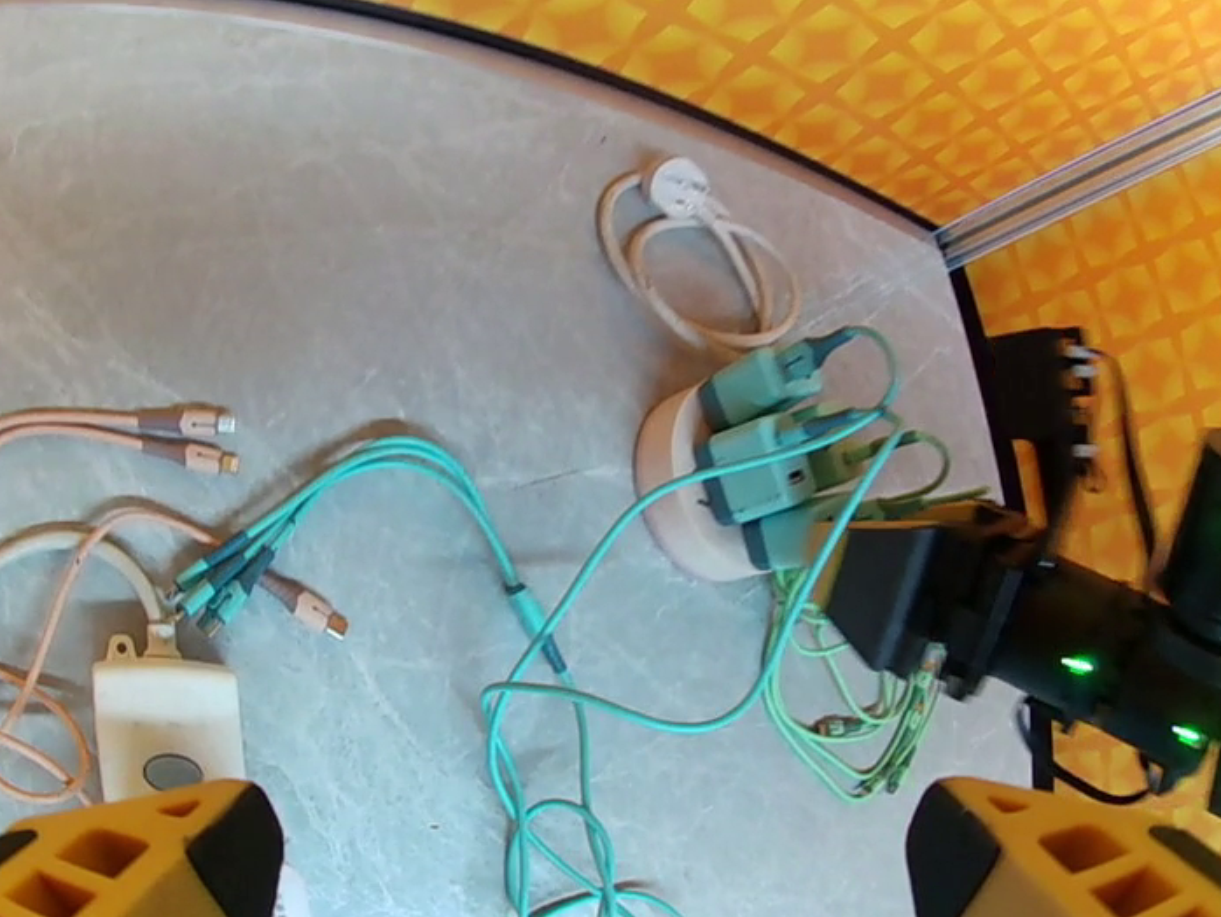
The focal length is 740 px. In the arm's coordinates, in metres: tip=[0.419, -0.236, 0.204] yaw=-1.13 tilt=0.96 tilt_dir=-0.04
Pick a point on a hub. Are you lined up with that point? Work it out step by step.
Hub: pixel (679, 490)
Going straight down, the gripper lands at: (293, 731)
Offset right in the image ≈ 0.158 m
Offset up in the image ≈ 0.111 m
Image right, in the arm's axes = (cos(yaw), sin(yaw)) = (cos(-1.13), sin(-1.13)) = (0.427, -0.904)
Image up, in the arm's axes = (-sin(yaw), cos(yaw)) = (0.904, 0.427)
Move = offset right × image right + offset up × image up = 0.158 × (0.427, -0.904) + 0.111 × (0.904, 0.427) = (0.168, -0.095) m
New position = tip + move = (0.419, -0.236) + (0.168, -0.095) = (0.587, -0.331) m
Distance to move = √(0.168² + (-0.095)²) = 0.193 m
Lined up (within 0.02 m)? 0.193 ≥ 0.02, so no
